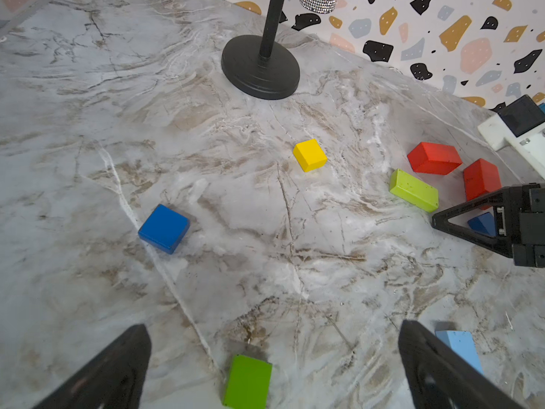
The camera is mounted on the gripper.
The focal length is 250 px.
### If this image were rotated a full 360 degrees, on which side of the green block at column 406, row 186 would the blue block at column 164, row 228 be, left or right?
left

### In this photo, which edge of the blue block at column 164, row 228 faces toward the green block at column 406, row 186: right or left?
right

